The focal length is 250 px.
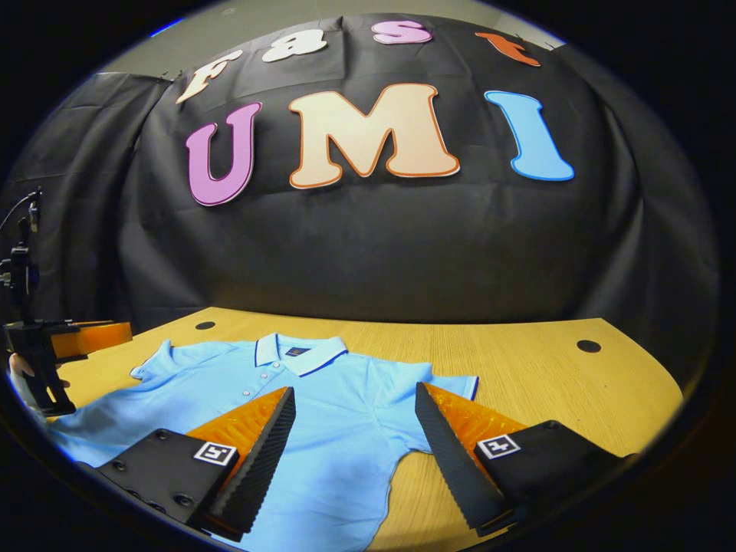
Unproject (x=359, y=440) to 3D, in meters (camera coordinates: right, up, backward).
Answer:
(-0.005, -0.179, -0.187)

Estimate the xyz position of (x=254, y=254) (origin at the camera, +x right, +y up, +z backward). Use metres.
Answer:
(-0.270, 0.061, -0.544)

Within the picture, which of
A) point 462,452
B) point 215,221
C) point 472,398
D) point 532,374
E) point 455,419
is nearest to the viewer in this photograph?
point 462,452

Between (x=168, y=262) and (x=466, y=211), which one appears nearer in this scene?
(x=466, y=211)

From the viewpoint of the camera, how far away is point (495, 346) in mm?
382

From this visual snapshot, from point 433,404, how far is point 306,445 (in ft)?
0.497

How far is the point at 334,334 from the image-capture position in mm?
475

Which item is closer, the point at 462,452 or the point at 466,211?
the point at 462,452

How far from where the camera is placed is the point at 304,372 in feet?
1.054

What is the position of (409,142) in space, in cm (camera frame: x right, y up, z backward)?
(9.1, 32.2, -44.7)

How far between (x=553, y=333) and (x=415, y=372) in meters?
0.334

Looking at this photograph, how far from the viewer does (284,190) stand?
503 millimetres

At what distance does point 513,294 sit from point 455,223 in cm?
21.8

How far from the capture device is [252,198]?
513 mm

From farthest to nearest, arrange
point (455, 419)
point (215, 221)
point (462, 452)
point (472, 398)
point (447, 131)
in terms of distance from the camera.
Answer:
point (215, 221) → point (447, 131) → point (472, 398) → point (455, 419) → point (462, 452)

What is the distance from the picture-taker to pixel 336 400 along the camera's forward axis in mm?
255

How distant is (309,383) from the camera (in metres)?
0.293

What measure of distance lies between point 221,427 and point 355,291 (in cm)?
46.1

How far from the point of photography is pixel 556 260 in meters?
0.437

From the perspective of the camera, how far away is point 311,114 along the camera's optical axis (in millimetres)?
455

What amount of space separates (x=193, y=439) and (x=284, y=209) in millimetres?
530

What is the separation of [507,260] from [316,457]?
0.506m

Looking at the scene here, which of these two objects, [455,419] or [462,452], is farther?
[455,419]
